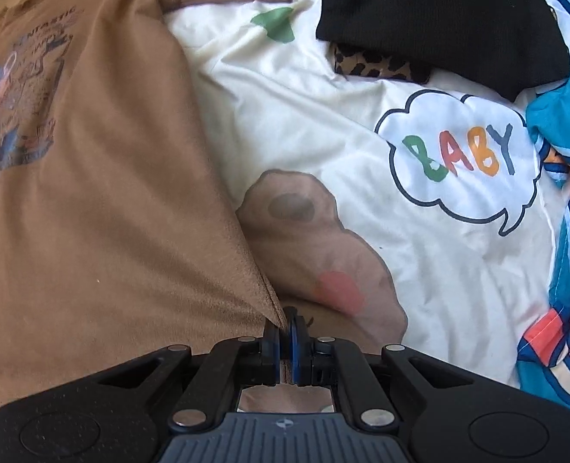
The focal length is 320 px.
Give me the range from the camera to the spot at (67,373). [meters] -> Approximately 0.185 m.
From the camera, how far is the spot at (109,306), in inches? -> 7.6 in or so.
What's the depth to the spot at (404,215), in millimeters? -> Approximately 236 mm.
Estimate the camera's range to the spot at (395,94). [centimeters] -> Estimated at 25.1 cm.
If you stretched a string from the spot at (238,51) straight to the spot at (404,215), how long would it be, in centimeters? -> Somewhere around 21.4 cm.
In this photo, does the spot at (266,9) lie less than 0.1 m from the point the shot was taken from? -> No
